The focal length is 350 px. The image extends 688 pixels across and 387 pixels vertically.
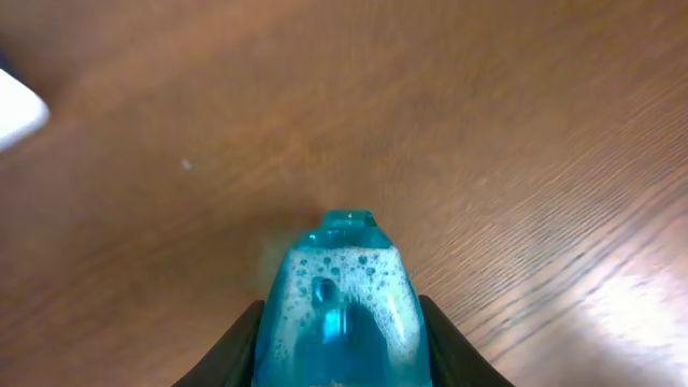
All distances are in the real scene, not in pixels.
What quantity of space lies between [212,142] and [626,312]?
0.28 metres

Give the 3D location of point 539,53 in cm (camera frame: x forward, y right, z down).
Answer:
(24.7, 13.9, -10.1)

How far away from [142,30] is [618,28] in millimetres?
341

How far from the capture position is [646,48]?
25.1 centimetres

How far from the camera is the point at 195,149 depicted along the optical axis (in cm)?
22.2

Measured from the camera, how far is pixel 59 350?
0.19m

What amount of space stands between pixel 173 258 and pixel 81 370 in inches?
3.00

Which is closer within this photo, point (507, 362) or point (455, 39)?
point (507, 362)

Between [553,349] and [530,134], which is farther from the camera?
[530,134]

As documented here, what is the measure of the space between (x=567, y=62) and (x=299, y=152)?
20.0 centimetres

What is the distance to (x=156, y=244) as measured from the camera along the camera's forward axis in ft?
0.68

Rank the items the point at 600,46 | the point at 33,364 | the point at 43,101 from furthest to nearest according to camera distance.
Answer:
the point at 600,46 > the point at 43,101 > the point at 33,364

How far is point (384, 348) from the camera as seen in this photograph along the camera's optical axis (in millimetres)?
64

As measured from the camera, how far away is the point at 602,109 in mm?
239

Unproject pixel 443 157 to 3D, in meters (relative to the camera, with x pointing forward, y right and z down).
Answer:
(0.227, 0.064, -0.024)

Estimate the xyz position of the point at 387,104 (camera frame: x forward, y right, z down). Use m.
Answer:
(0.233, 0.029, -0.060)

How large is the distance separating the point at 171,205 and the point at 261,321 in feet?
0.55

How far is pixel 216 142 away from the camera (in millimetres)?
223

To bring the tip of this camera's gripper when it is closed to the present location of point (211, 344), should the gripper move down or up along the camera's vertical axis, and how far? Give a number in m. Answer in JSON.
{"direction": "down", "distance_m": 0.052}

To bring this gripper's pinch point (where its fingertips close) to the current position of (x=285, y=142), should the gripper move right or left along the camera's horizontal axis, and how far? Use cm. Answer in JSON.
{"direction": "left", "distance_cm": 3.7}

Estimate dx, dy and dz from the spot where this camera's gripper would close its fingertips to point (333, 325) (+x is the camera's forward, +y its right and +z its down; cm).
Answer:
(-3.0, -0.1, -0.9)

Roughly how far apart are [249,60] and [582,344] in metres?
0.28

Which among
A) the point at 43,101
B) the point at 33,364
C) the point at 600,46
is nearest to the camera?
the point at 33,364

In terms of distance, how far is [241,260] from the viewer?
8.20 inches

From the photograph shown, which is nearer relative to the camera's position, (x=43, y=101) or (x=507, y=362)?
(x=507, y=362)

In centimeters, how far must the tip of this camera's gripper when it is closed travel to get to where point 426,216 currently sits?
13.5

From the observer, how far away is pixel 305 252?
70 millimetres
